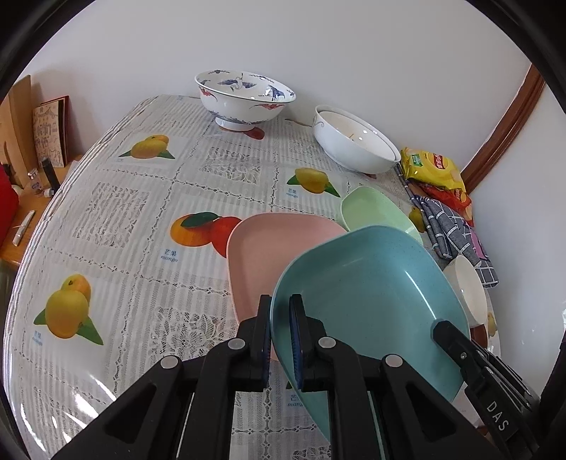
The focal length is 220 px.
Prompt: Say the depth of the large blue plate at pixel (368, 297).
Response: Around 14.7 cm.

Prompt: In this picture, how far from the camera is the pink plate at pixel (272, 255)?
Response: 21.5 cm, roughly.

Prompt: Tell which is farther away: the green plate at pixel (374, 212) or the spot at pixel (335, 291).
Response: the green plate at pixel (374, 212)

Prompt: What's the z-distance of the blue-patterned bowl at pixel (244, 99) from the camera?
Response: It's roughly 25.0 cm from the lens.

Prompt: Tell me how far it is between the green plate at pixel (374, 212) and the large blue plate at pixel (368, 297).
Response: About 22.2 cm apart.

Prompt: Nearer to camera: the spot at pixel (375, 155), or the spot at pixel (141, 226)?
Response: Pretty sure it's the spot at pixel (141, 226).

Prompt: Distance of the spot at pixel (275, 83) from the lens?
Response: I'd say 34.7 cm.

